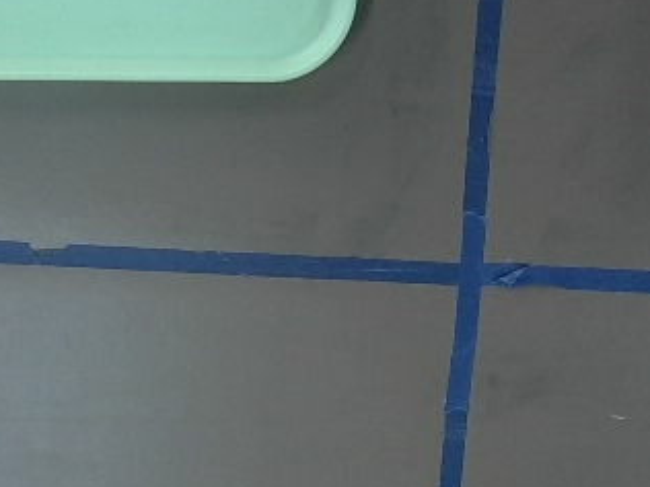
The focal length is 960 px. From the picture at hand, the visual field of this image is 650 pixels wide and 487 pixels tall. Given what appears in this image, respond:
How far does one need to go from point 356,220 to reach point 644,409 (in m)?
0.156

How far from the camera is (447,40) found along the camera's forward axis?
39.9 centimetres

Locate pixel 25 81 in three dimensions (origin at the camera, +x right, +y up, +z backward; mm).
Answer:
(-124, 67, -400)

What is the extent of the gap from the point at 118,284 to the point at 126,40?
0.102 m

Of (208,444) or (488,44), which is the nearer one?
(488,44)

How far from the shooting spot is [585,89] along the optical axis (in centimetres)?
40.3

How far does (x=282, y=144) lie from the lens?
0.405 metres

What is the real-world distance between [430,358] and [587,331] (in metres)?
0.070

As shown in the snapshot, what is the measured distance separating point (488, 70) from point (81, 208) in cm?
18.0

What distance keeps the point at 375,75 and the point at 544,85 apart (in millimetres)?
70

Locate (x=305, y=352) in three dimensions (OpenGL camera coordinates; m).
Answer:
(-0.009, -0.048, -0.420)

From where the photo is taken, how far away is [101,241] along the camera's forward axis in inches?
16.18

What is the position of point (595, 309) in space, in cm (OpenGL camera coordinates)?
(11.8, -2.9, -41.8)

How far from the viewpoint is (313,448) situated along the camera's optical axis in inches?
16.81

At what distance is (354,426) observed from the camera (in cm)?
42.6

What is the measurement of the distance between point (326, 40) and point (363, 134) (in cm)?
4.2

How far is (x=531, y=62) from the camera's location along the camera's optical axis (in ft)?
1.316

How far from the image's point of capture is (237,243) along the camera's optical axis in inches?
16.22

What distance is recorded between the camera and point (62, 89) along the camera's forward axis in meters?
0.401

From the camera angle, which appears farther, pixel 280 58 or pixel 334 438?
pixel 334 438
